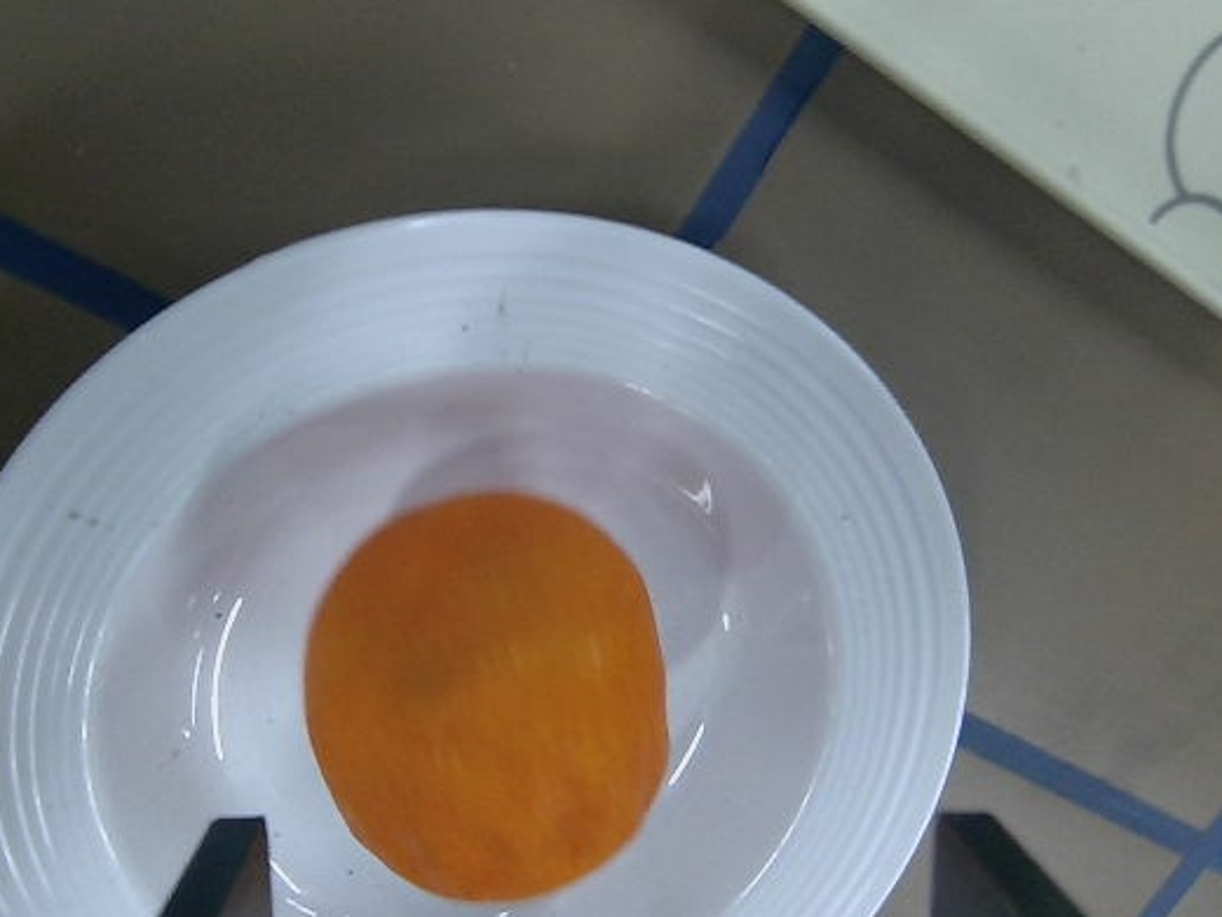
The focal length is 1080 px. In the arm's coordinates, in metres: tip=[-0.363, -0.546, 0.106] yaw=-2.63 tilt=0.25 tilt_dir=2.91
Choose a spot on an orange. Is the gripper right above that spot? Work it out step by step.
Orange: pixel (486, 676)
Spot straight below the gripper: (500, 637)
Error right in the image ~ -0.003 m
Error up in the image ~ -0.007 m
Image right, in the arm's axes = (cos(yaw), sin(yaw)) = (cos(-2.63), sin(-2.63)) = (-0.872, -0.490)
Image up, in the arm's axes = (-sin(yaw), cos(yaw)) = (0.490, -0.872)
Move = error right * image right + error up * image up = -0.003 * (-0.872, -0.490) + (-0.007) * (0.490, -0.872) = (-0.001, 0.008) m
Target = tip + move = (-0.363, -0.546) + (-0.001, 0.008) = (-0.364, -0.538) m
Length of the move = sqrt((-0.001)**2 + 0.008**2) = 0.008 m
Lined up (within 0.02 m)? 0.008 < 0.02, so yes
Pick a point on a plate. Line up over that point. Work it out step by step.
Plate: pixel (383, 369)
Spot straight below the gripper: (500, 637)
Error right in the image ~ -0.021 m
Error up in the image ~ 0.058 m
Image right, in the arm's axes = (cos(yaw), sin(yaw)) = (cos(-2.63), sin(-2.63)) = (-0.872, -0.490)
Image up, in the arm's axes = (-sin(yaw), cos(yaw)) = (0.490, -0.872)
Move = error right * image right + error up * image up = -0.021 * (-0.872, -0.490) + 0.058 * (0.490, -0.872) = (0.047, -0.040) m
Target = tip + move = (-0.363, -0.546) + (0.047, -0.040) = (-0.316, -0.586) m
Length of the move = sqrt(0.047**2 + (-0.040)**2) = 0.062 m
Lined up already (within 0.02 m)? 0.062 >= 0.02, so no
